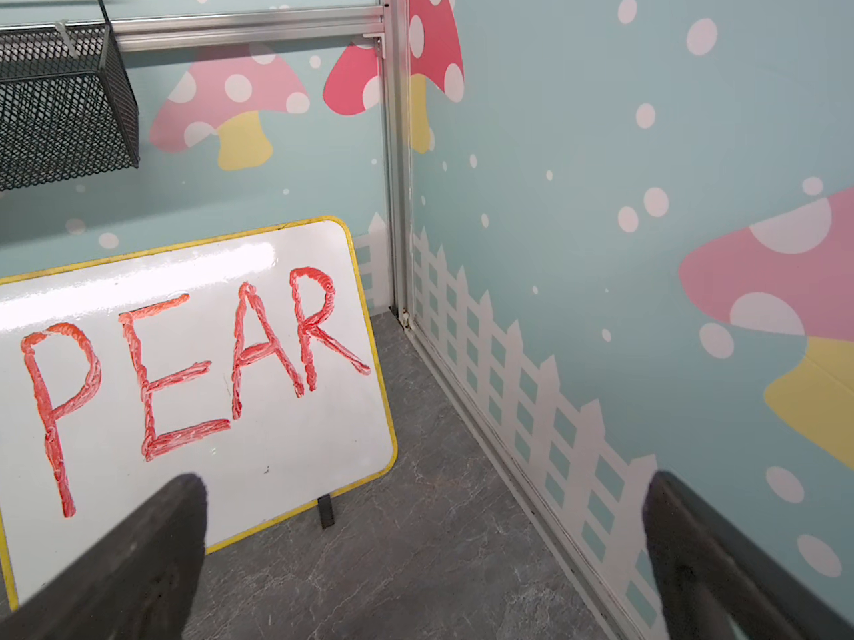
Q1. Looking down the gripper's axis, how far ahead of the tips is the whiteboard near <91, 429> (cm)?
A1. about 23.5cm

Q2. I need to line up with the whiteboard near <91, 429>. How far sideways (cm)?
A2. 30.8cm to the left

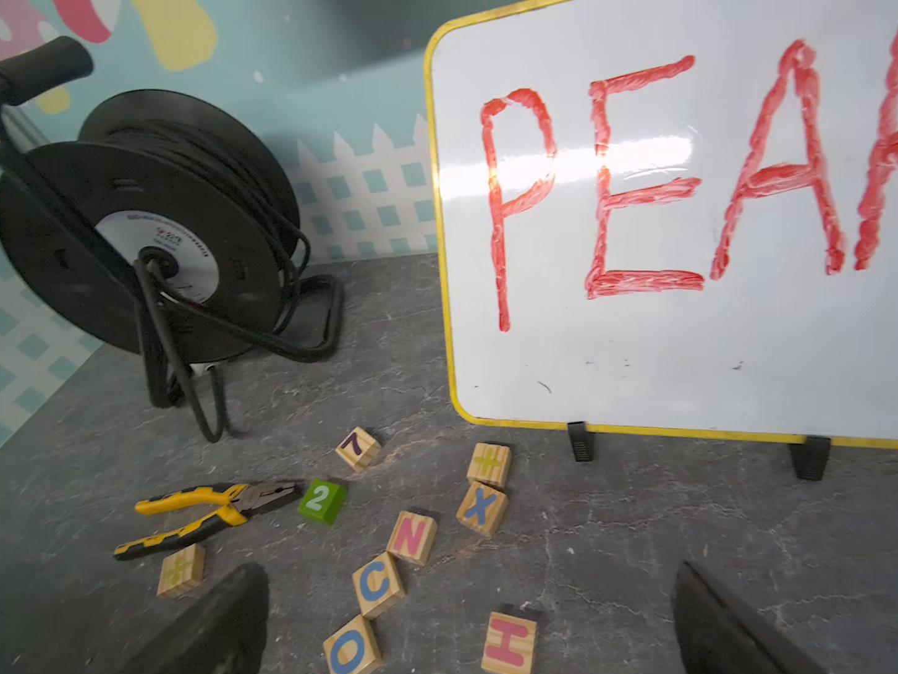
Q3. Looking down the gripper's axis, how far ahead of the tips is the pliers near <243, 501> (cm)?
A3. about 22.3cm

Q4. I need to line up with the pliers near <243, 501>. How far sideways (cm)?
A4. 21.1cm to the left

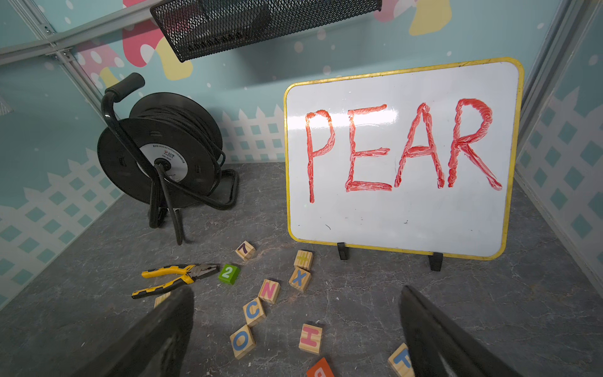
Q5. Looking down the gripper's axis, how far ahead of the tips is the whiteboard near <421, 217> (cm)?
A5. about 23.2cm

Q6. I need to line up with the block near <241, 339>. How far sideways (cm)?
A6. 8.7cm to the left

